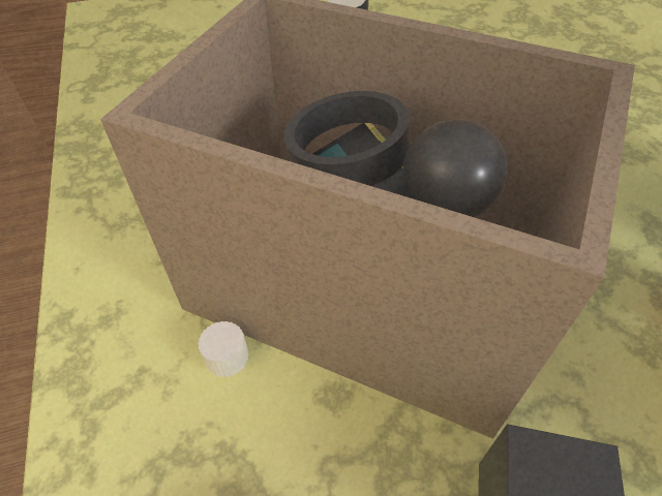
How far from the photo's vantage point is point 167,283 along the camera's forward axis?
510mm

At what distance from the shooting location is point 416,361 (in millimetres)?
372

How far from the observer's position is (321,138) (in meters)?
0.513

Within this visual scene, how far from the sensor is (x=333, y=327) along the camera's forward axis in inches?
15.26

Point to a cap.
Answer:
[223,348]

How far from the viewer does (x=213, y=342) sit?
43.4 centimetres

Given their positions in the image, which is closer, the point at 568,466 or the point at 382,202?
the point at 382,202

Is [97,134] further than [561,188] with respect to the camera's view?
Yes

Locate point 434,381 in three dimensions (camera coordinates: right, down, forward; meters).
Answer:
(0.078, 0.100, 0.383)

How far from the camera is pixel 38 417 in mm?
424

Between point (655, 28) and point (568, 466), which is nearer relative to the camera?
point (568, 466)

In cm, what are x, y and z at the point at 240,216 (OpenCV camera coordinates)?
(-5.9, -2.1, 33.3)

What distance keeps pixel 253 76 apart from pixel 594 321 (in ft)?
1.262

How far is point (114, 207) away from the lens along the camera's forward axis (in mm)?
577

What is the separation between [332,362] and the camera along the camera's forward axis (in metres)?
0.433

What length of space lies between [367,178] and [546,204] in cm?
19.8

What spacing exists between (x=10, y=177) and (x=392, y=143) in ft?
6.554

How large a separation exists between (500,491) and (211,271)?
257mm
